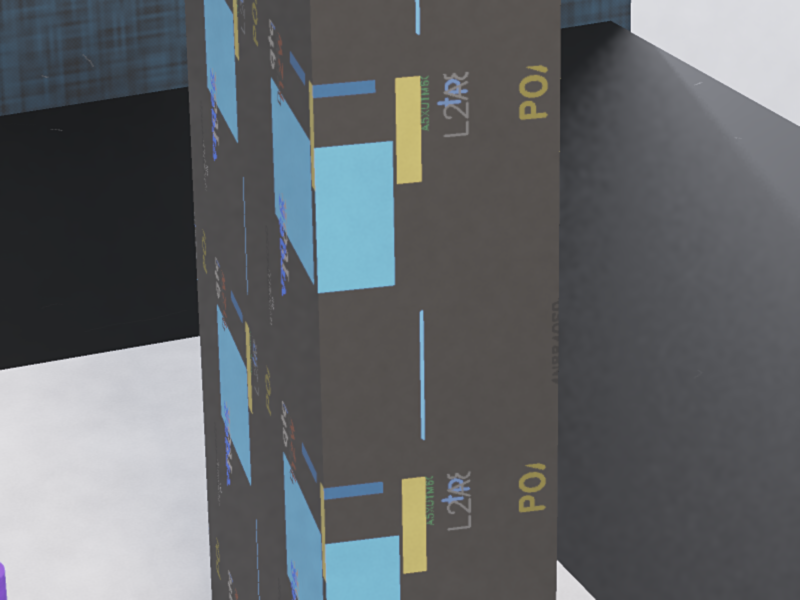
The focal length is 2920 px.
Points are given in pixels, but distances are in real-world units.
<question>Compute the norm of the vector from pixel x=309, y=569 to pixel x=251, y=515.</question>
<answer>0.089 metres</answer>
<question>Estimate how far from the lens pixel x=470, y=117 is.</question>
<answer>0.660 metres</answer>
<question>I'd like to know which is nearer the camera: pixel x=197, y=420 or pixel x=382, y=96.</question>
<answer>pixel x=382, y=96</answer>
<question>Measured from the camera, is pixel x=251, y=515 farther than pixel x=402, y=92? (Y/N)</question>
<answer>Y</answer>
